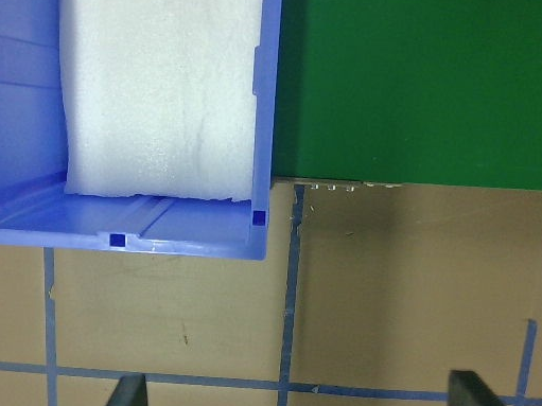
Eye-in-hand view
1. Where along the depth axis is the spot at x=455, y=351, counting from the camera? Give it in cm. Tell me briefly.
Somewhere near 50 centimetres.
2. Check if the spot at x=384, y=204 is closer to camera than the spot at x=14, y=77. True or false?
False.
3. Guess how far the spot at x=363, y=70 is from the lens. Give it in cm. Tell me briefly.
37 centimetres, roughly.
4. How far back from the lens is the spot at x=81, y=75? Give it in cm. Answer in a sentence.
It's 41 centimetres away.
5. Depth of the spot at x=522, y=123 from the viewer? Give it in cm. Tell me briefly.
Looks like 38 centimetres.
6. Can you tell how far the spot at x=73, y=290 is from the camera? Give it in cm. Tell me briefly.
Approximately 48 centimetres.
